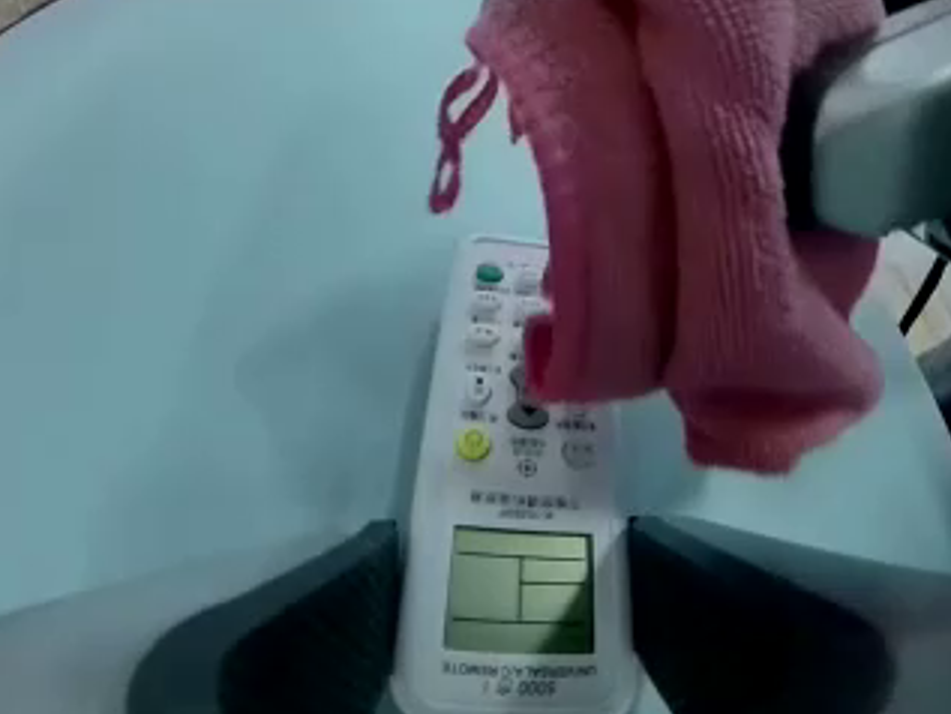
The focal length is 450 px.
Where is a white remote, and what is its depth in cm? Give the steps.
Position in the image: (505, 445)
Edge pixels: (411, 481), (615, 492)
Size in the image = √((615 - 411)² + (492 - 481)²) = 204 px
Actual size ≈ 3.6 cm
Depth = focal length · actual size / size in the image = 450 · 3.6 / 204 = 7.9 cm
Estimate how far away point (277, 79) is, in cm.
24.0
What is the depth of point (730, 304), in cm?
8.2
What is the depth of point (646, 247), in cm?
8.1
